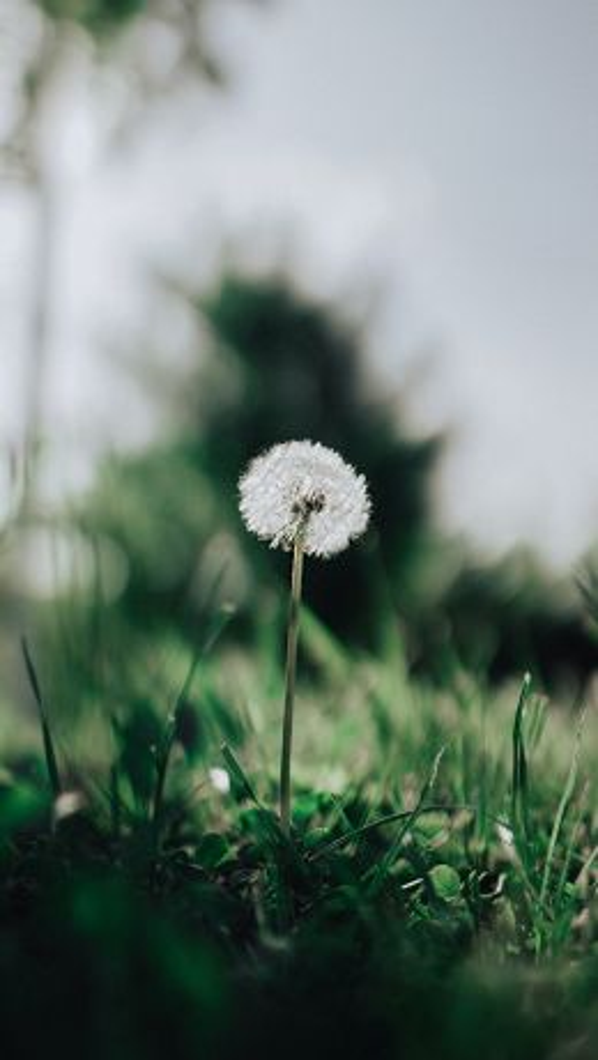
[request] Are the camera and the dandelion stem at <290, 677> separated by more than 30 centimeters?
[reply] Yes
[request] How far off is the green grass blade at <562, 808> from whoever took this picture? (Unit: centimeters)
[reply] 48.5 centimeters
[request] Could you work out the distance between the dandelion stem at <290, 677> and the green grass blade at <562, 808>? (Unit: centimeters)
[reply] 9.8 centimeters
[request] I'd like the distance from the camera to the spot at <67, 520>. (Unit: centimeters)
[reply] 51.9 centimeters
